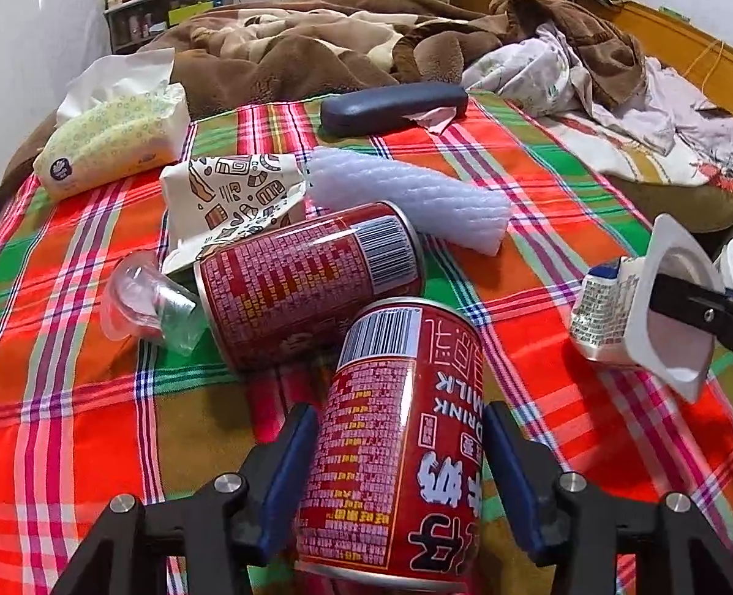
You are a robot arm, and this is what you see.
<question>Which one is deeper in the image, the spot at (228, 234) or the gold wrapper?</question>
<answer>no gold wrapper visible</answer>
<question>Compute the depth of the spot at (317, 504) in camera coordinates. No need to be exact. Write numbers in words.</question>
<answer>eight centimetres</answer>
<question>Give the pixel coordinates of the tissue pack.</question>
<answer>(113, 140)</answer>
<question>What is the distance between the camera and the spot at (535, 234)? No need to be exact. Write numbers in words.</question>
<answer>twenty-two centimetres</answer>
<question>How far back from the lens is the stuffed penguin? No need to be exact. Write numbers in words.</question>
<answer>stuffed penguin not found</answer>
